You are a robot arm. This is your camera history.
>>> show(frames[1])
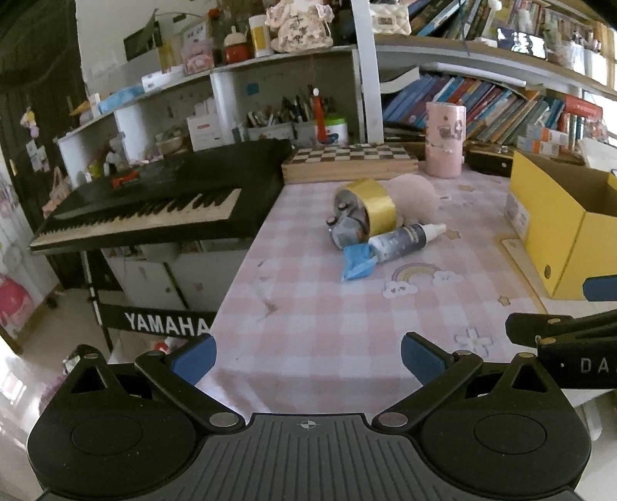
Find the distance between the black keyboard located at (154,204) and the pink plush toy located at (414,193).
Close to 56.0 centimeters.

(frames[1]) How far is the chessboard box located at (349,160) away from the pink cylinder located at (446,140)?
Around 21.0 centimeters.

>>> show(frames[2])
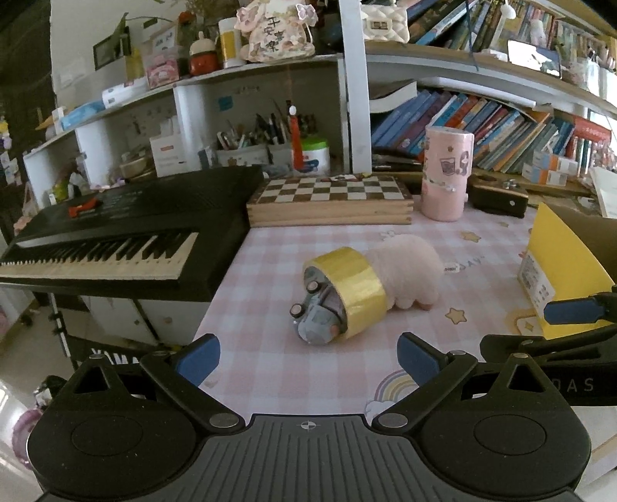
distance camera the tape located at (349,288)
Depth: 24.4 centimeters.

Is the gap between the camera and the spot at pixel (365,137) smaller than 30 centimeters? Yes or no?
No.

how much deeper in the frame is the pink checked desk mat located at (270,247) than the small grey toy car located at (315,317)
Around 18.4 centimeters deeper.

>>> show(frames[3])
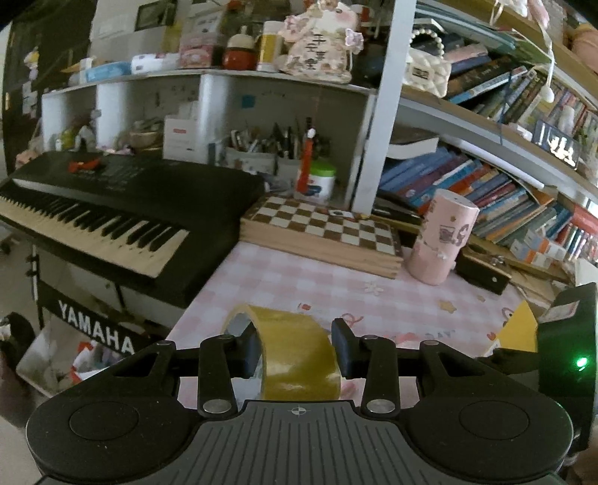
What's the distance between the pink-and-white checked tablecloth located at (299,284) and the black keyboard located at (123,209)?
Around 38.3 centimeters.

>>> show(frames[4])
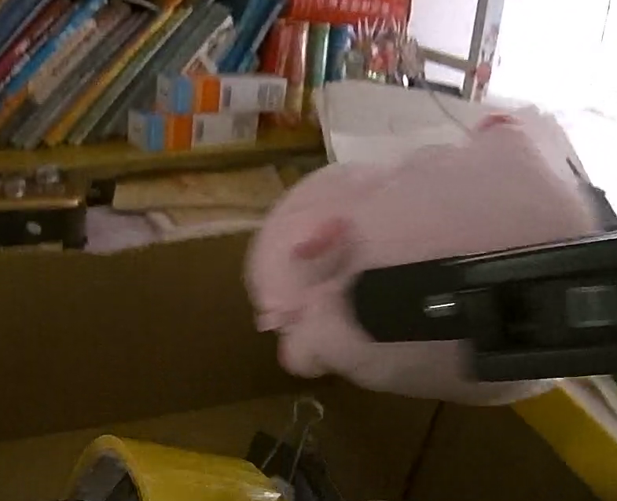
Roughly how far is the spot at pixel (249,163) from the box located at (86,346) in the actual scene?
roughly 44.5 centimeters

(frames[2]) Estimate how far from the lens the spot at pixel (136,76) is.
Looks like 66.4 centimeters.

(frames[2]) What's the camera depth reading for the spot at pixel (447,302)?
31.4 centimeters, roughly.

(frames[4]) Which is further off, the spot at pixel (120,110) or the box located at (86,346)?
I'd go with the spot at pixel (120,110).

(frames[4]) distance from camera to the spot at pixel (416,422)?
Approximately 28.5 centimeters.

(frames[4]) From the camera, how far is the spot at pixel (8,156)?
56.9 centimeters from the camera.

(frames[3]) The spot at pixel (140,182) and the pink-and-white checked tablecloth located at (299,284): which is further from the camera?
Looks like the spot at pixel (140,182).

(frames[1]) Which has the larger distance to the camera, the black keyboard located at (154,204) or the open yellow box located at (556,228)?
The black keyboard is the farther one.

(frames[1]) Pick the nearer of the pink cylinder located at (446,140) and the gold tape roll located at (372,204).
The gold tape roll, I think.

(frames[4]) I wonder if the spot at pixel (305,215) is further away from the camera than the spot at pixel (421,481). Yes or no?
No.

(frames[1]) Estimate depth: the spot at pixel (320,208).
Depth: 49.5 centimeters.

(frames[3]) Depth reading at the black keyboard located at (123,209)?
It's roughly 47.6 centimeters from the lens.

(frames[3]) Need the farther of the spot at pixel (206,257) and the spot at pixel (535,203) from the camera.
The spot at pixel (535,203) is the farther one.

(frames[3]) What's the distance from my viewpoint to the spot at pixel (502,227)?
It's about 59.8 centimeters away.

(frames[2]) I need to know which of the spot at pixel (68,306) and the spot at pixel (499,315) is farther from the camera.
It's the spot at pixel (68,306).

